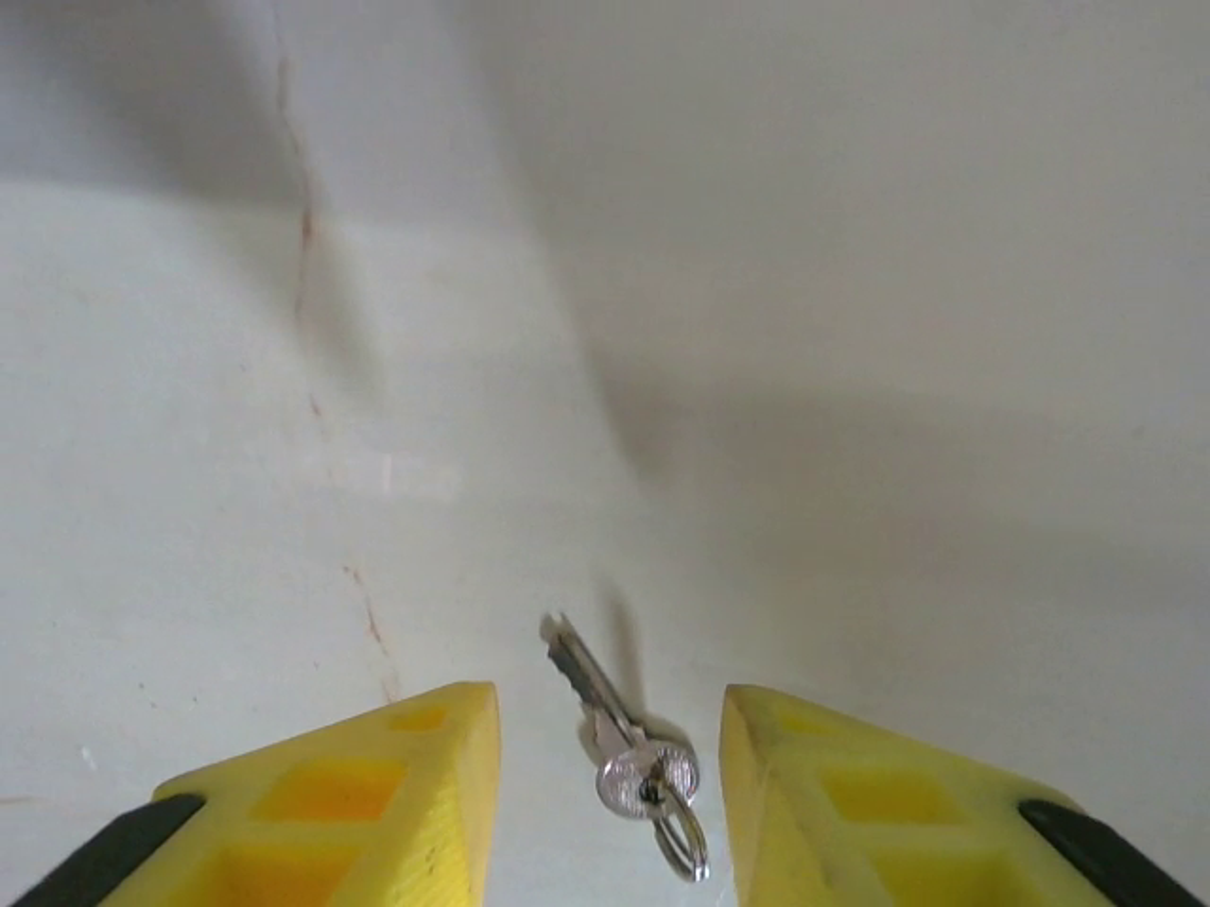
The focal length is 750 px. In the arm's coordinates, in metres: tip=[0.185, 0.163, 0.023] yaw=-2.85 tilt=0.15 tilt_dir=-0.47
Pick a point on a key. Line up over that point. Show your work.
Key: pixel (638, 771)
Going straight down, the gripper lands at: (622, 654)
Offset right in the image ≈ 0.003 m
Offset up in the image ≈ -0.021 m
Image right, in the arm's axes = (cos(yaw), sin(yaw)) = (cos(-2.85), sin(-2.85)) = (-0.958, -0.287)
Image up, in the arm's axes = (-sin(yaw), cos(yaw)) = (0.287, -0.958)
Move = offset right × image right + offset up × image up = 0.003 × (-0.958, -0.287) + (-0.021) × (0.287, -0.958) = (-0.009, 0.019) m
New position = tip + move = (0.185, 0.163) + (-0.009, 0.019) = (0.176, 0.182) m
Distance to move = √((-0.009)² + 0.019²) = 0.021 m
Lined up already (within 0.02 m)? 0.021 ≥ 0.02, so no
